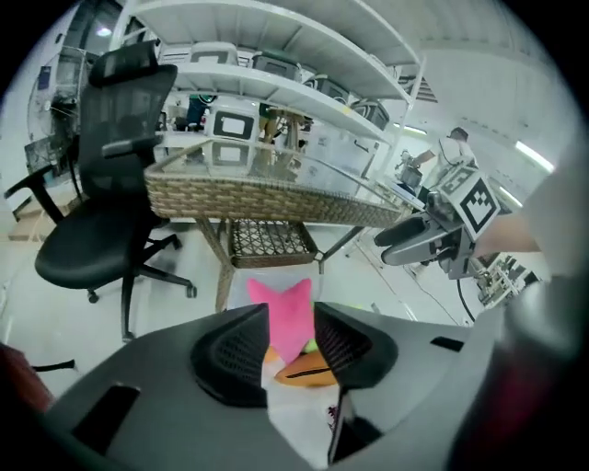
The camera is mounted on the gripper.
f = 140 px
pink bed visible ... No.
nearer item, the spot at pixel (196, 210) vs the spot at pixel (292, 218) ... The spot at pixel (196, 210).
